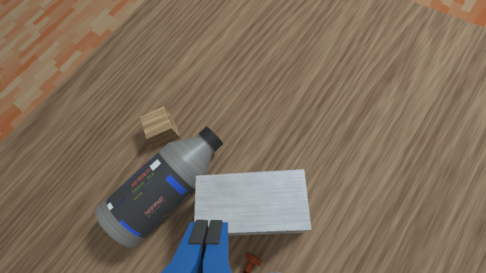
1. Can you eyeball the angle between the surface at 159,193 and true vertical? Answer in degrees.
55°
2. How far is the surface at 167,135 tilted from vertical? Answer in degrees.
0°
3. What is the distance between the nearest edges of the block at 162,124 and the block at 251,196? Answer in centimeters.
8.6 centimetres
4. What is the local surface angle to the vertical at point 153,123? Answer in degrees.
90°
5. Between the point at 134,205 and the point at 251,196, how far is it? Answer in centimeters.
12.3 centimetres
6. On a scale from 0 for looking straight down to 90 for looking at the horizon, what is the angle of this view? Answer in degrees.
23°
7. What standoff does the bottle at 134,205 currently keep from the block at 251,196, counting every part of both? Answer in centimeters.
0.8 centimetres
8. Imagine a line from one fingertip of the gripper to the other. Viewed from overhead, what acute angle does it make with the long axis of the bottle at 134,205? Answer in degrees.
45°
